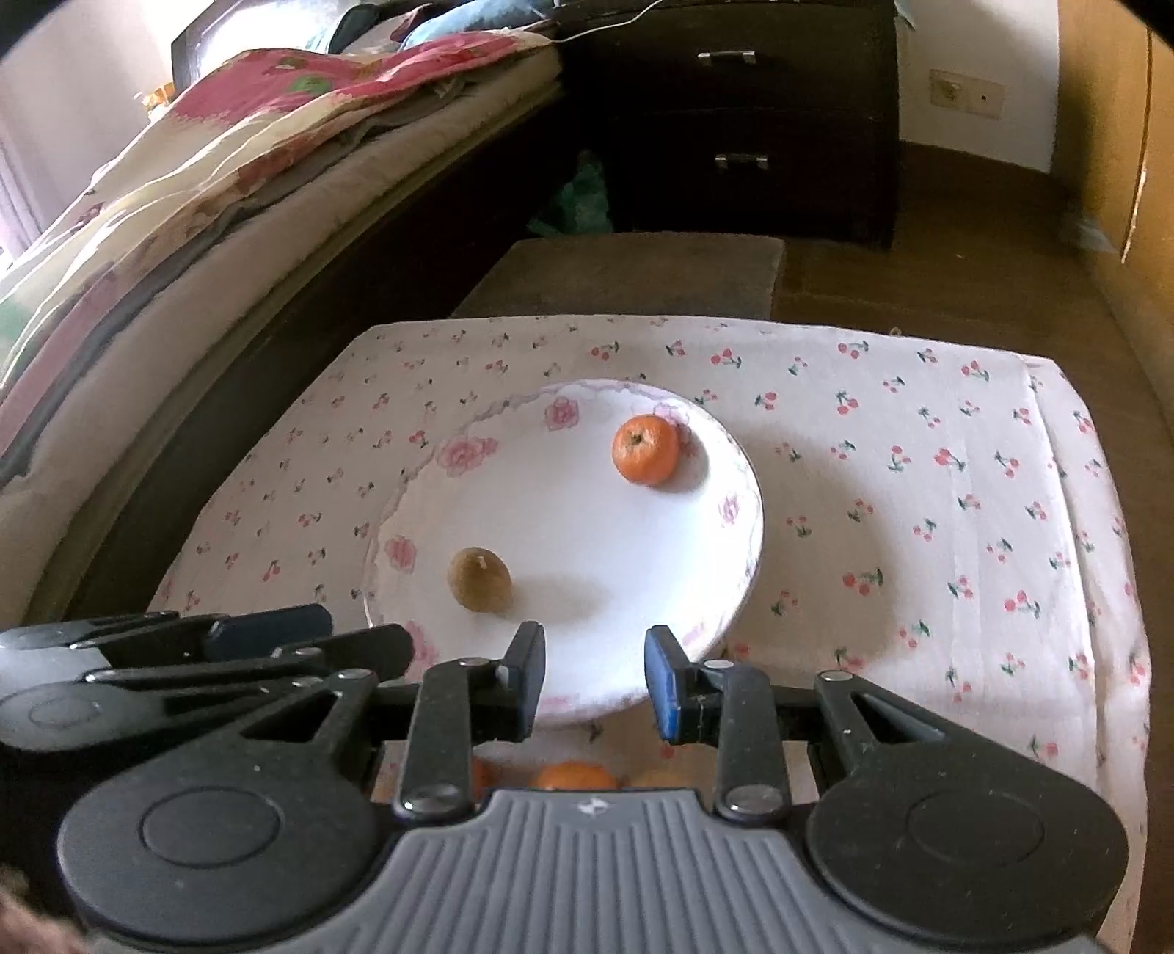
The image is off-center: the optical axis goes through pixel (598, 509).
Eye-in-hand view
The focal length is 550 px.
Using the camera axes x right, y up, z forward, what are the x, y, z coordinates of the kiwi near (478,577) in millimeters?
(-51, -31, 240)
